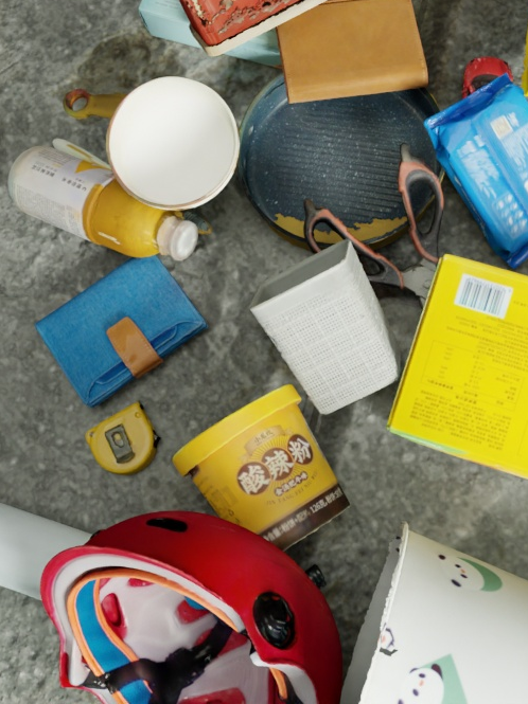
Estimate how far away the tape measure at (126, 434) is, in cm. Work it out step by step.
Opposite edges: (94, 459), (153, 426)
Physical size across the view ≈ 6.0 cm
Size in pixels = √((153 − 94)² + (459 − 426)²) = 68 px
Focal length ≈ 970 px
Distance from the camera = focal length × physical size ÷ size in pixels = 970 × 6.0 ÷ 68 = 85.6 cm
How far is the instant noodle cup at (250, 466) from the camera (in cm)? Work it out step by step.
Opposite edges: (226, 416), (302, 539)
Physical size across the view ≈ 12.1 cm
Size in pixels = √((302 − 226)² + (539 − 416)²) = 145 px
Distance from the camera = focal length × physical size ÷ size in pixels = 970 × 12.1 ÷ 145 = 80.9 cm
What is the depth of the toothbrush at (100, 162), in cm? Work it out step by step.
Opposite edges: (55, 138), (212, 232)
Physical size across the view ≈ 17.7 cm
Size in pixels = √((212 − 55)² + (232 − 138)²) = 183 px
Distance from the camera = focal length × physical size ÷ size in pixels = 970 × 17.7 ÷ 183 = 93.8 cm
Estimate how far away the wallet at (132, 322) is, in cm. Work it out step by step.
Opposite edges: (62, 370), (182, 288)
Physical size across the view ≈ 13.4 cm
Size in pixels = √((182 − 62)² + (370 − 288)²) = 145 px
Distance from the camera = focal length × physical size ÷ size in pixels = 970 × 13.4 ÷ 145 = 89.6 cm
